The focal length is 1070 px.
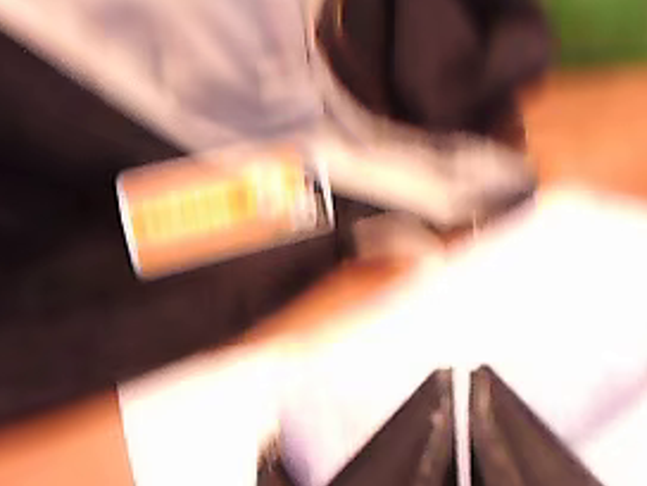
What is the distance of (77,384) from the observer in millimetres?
437

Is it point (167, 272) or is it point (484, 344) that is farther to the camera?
point (167, 272)

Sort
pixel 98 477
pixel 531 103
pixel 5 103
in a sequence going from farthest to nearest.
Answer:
pixel 531 103 → pixel 5 103 → pixel 98 477

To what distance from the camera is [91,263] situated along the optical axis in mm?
499

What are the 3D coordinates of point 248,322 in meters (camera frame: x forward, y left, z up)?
(0.468, 0.032, -0.034)

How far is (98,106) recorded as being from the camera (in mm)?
498

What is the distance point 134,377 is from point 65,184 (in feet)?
0.356

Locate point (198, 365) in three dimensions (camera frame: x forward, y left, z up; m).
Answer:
(0.457, 0.051, -0.050)

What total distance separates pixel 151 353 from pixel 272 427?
6.1 cm

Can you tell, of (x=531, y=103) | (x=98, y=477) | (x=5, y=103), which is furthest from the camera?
(x=531, y=103)

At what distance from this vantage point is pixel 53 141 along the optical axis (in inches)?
19.31

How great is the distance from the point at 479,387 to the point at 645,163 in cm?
48.1

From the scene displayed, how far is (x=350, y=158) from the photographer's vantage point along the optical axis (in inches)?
21.69

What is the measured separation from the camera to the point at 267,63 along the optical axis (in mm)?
545

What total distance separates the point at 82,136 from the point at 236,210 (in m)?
0.079

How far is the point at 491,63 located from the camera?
544mm

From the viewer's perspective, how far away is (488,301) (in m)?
0.441

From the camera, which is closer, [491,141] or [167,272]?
[167,272]

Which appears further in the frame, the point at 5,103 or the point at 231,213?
the point at 231,213

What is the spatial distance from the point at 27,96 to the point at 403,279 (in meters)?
0.184

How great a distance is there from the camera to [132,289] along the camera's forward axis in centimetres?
47.9

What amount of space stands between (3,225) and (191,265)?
0.279 feet

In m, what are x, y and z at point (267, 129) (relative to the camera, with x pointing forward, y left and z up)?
(0.550, 0.028, 0.058)
